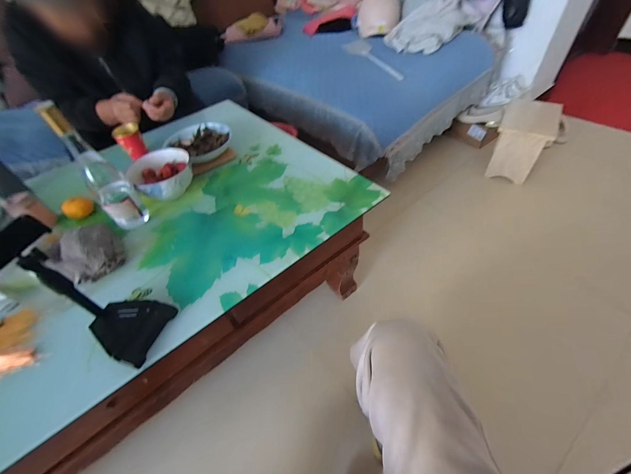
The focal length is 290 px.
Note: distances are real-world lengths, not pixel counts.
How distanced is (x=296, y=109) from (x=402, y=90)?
1.494 feet

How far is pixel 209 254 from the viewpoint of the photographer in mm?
578

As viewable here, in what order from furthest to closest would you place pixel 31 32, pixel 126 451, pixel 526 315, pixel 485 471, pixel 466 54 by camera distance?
1. pixel 466 54
2. pixel 526 315
3. pixel 31 32
4. pixel 126 451
5. pixel 485 471

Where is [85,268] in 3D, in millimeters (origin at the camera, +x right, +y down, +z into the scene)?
(-452, 61, 561)

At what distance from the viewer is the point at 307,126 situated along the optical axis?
50.76 inches

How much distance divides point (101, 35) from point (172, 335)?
1001 millimetres

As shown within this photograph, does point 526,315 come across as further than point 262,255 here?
Yes

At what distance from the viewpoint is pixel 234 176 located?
76.5 centimetres

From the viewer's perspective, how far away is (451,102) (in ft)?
4.18

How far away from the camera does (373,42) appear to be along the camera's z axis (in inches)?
52.43

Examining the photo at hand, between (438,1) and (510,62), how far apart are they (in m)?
0.49

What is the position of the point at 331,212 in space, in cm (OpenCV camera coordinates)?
(3.7, -5.6, 64.2)

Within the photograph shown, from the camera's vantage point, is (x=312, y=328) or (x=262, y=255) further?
(x=312, y=328)

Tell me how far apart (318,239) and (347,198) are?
14.1 centimetres

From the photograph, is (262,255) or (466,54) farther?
(466,54)

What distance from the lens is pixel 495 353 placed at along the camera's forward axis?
1.10m

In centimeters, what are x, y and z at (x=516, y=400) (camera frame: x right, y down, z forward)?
(73.4, 59.6, 104.0)

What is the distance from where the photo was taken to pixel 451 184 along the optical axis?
128.1 centimetres

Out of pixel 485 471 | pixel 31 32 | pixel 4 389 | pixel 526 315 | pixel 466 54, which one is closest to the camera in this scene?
pixel 485 471

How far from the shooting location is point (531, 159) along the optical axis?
1156 mm

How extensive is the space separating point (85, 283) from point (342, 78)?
45.29 inches

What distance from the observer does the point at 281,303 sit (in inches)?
28.19

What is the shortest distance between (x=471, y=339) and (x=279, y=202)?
97.7cm
